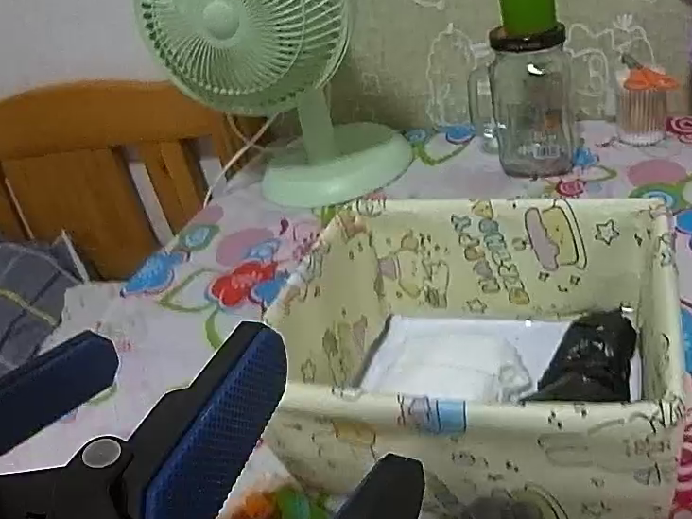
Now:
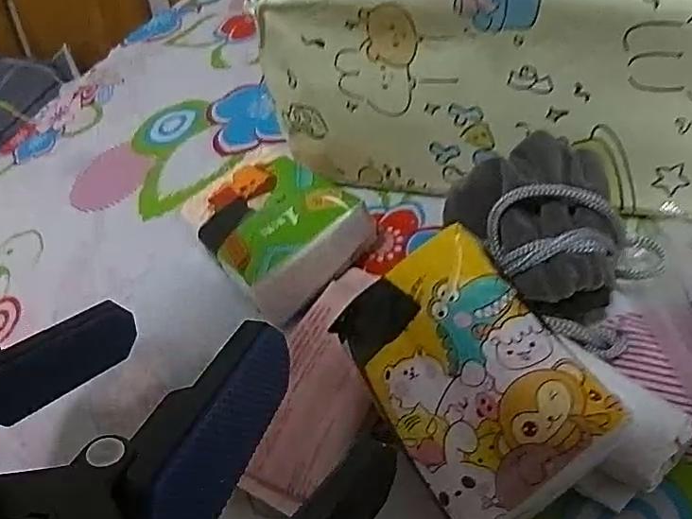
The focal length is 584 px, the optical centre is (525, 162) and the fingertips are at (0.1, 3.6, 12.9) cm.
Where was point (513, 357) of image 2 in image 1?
out of view
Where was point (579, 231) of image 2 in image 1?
out of view
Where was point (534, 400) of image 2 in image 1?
out of view
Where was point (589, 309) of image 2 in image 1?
out of view
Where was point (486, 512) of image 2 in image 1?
out of view
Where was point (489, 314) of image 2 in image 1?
out of view
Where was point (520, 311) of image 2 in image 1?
out of view
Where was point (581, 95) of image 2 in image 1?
[512, 468]
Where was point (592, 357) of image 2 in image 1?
out of view
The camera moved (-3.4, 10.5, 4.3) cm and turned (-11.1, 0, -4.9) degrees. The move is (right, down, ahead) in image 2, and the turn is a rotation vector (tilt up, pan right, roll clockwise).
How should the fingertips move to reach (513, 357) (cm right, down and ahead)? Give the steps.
Same point in image 1: out of view, so can't triangulate
Estimated depth ≈ 13.3 cm
Right of the camera ≈ -0.3 cm
Down from the camera ≈ 4.6 cm
Offset = (right, down, depth) - fingertips = (-0.3, 4.6, 13.3) - (0.1, 3.6, 12.9) = (-0.4, 1.0, 0.4) cm
Between the fingers? maybe
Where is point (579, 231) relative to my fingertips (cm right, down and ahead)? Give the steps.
Same point in image 1: out of view, so can't triangulate
Estimated depth ≈ 17.4 cm
Right of the camera = (x - centre x) * depth / focal length = (579 - 525) * 17.4 / 584 = 1.6 cm
Down from the camera = (y - centre y) * depth / focal length = (231 - 162) * 17.4 / 584 = 2.1 cm
Offset = (right, down, depth) - fingertips = (1.6, 2.1, 17.4) - (0.1, 3.6, 12.9) = (1.5, -1.5, 4.5) cm
Between the fingers? no
